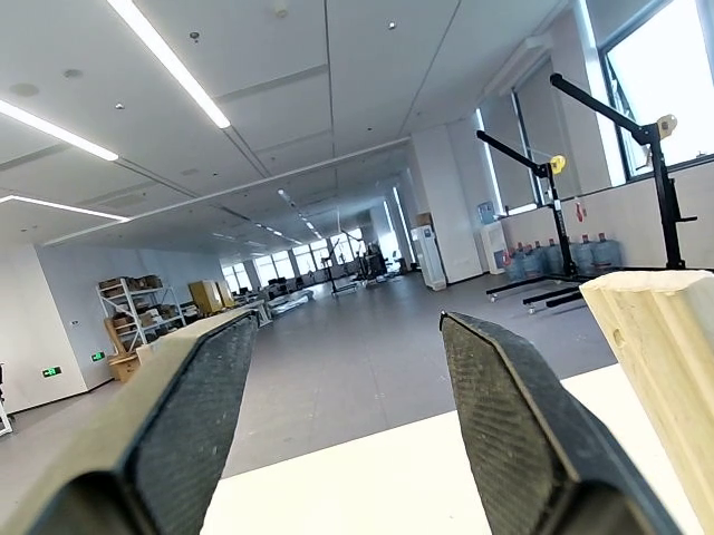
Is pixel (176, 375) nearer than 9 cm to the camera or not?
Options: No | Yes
Yes
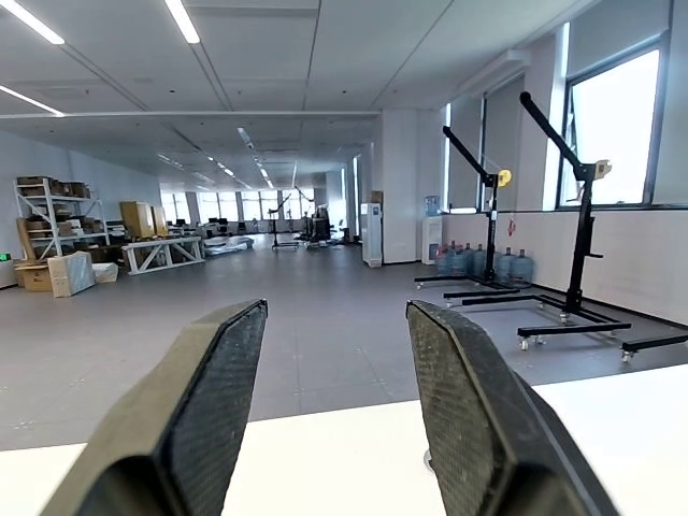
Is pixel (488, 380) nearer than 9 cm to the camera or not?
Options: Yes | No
Yes
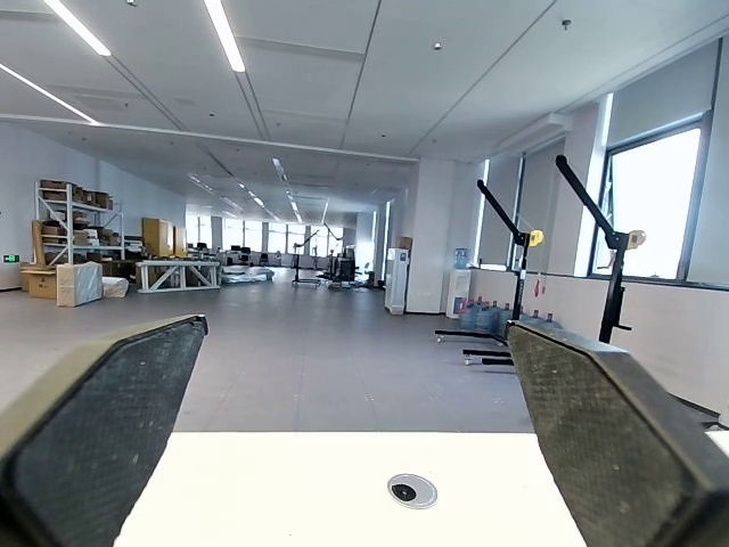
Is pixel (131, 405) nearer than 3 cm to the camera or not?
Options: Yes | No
No
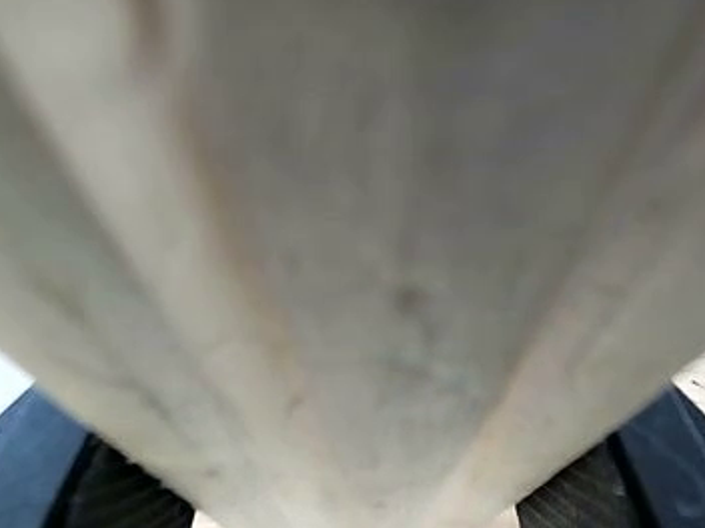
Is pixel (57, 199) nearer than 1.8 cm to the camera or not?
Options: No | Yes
No
